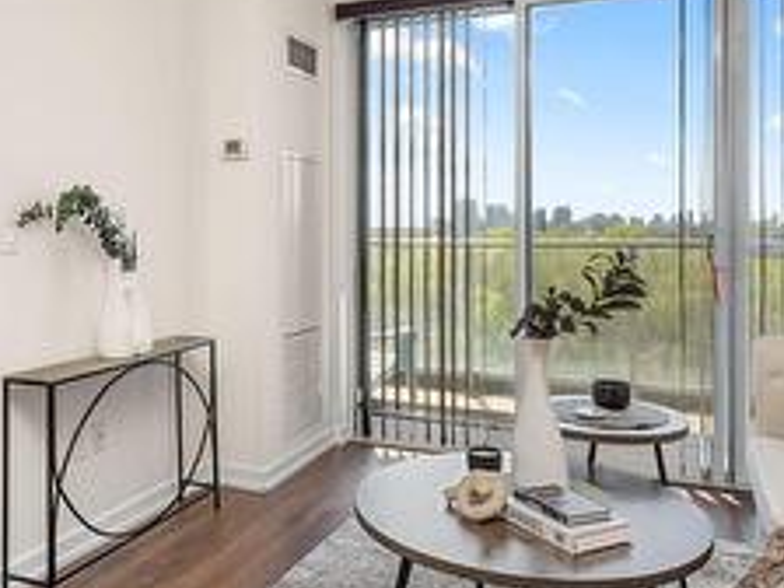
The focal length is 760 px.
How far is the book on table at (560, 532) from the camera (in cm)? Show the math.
Opposite edges: (506, 520), (630, 535)
True size ≈ 29.0 cm
Size in the image = √((630 − 506)² + (535 − 520)²) = 125 px
Depth = focal length × true size / size in the image = 760 × 29.0 / 125 = 176.3 cm
